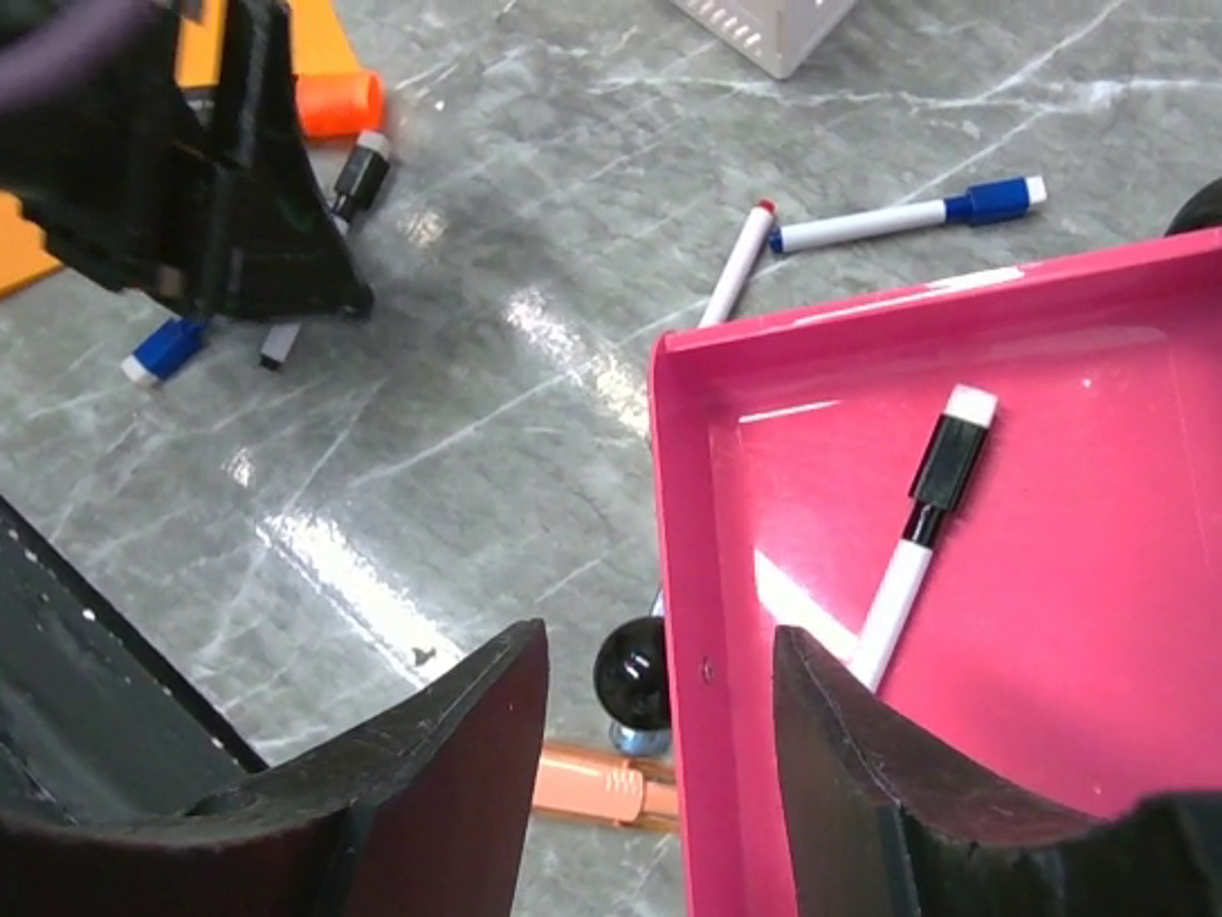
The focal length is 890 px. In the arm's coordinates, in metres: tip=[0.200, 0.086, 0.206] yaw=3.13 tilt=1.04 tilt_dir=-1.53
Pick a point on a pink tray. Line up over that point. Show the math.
Pink tray: pixel (1126, 634)
Going straight down, the gripper lands at: (690, 655)
Gap right in the picture ~ 0.105 m
Gap up in the picture ~ 0.005 m
Picture right, in the arm's axes = (cos(yaw), sin(yaw)) = (cos(3.13), sin(3.13)) = (-1.000, 0.012)
Picture up, in the arm's axes = (-sin(yaw), cos(yaw)) = (-0.012, -1.000)
Move = gap right * picture right + gap up * picture up = 0.105 * (-1.000, 0.012) + 0.005 * (-0.012, -1.000) = (-0.105, -0.004) m
Target = tip + move = (0.200, 0.086) + (-0.105, -0.004) = (0.095, 0.082) m
Distance to move = sqrt((-0.105)**2 + (-0.004)**2) = 0.105 m
Already lined up (within 0.02 m)? 0.105 >= 0.02, so no
